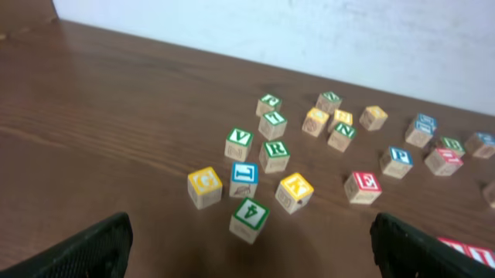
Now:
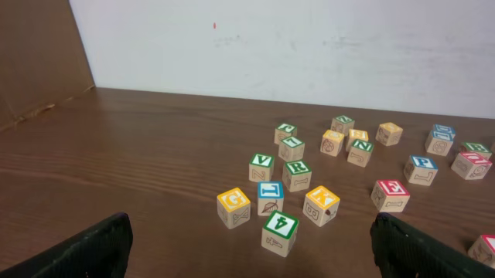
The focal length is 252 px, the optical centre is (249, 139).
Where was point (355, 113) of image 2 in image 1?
[344, 88]
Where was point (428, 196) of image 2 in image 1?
[397, 189]
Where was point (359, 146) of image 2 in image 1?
[341, 131]
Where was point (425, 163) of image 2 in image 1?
[402, 157]
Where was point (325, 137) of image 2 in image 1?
[309, 115]
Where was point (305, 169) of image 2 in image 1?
[284, 152]
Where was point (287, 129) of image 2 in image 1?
[271, 102]
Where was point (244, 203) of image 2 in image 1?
[216, 186]
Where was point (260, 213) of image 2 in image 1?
[232, 195]
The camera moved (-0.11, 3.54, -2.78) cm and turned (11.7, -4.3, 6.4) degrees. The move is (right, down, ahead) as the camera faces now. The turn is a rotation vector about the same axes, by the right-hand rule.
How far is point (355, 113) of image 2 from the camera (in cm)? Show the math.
Match in image 1: (344, 88)
Lens distortion: small
With the camera's turn undone = (344, 88) rotated by (-11.7, 4.3, -6.4) degrees = (360, 128)
Disparity in y = 128 - 113 = 15 px
Pixels from centre = 128 - 139 = -11 px
Depth = (focal length * move down - pixels from centre * move ahead) / disparity = (252 * 3.54 - (-11) * (-2.78)) / 15 = (892.08 - 30.58) / 15 = 861.5 / 15 = 57.4 cm
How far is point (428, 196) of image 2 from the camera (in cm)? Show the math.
Match in image 1: (397, 189)
Lens distortion: small
With the camera's turn undone = (397, 189) rotated by (-11.7, 4.3, -6.4) degrees = (442, 229)
Disparity in y = 229 - 196 = 33 px
Pixels from centre = 229 - 139 = 90 px
Depth = (focal length * move down - pixels from centre * move ahead) / disparity = (252 * 3.54 - 90 * (-2.78)) / 33 = (892.08 - (-250.2)) / 33 = 1142.28 / 33 = 34.6 cm
